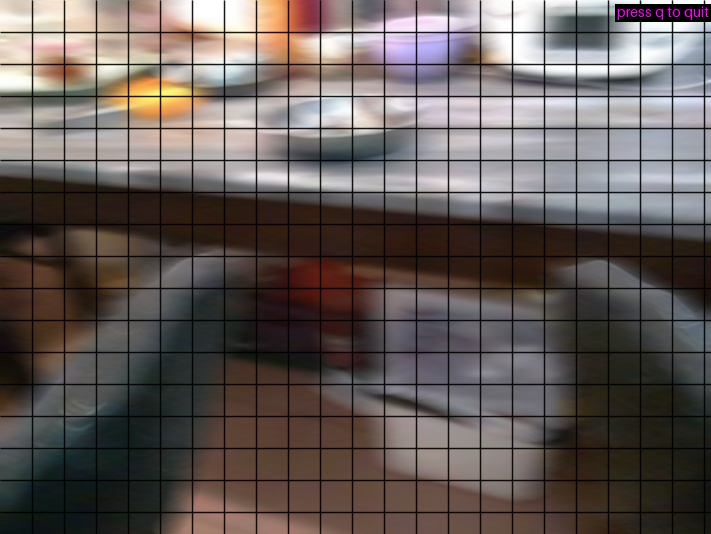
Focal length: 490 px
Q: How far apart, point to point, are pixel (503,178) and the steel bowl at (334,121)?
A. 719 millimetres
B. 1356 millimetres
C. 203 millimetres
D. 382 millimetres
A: C. 203 millimetres
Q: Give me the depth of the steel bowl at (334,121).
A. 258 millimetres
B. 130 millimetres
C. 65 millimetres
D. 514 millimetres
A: D. 514 millimetres
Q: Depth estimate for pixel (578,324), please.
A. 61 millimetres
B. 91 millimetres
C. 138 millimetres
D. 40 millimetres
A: B. 91 millimetres
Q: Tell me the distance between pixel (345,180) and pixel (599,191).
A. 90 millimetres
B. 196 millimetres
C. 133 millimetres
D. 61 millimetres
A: B. 196 millimetres
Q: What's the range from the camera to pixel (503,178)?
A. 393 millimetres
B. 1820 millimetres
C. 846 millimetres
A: A. 393 millimetres
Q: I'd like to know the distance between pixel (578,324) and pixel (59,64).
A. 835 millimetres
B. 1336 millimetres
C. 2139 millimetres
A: A. 835 millimetres
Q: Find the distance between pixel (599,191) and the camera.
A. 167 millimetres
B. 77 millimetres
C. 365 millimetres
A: C. 365 millimetres
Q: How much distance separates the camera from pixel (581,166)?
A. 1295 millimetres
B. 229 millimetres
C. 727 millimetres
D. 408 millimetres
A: D. 408 millimetres
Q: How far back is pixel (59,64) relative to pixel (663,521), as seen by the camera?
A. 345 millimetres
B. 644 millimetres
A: B. 644 millimetres
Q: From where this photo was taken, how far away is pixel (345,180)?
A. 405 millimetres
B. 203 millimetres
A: A. 405 millimetres
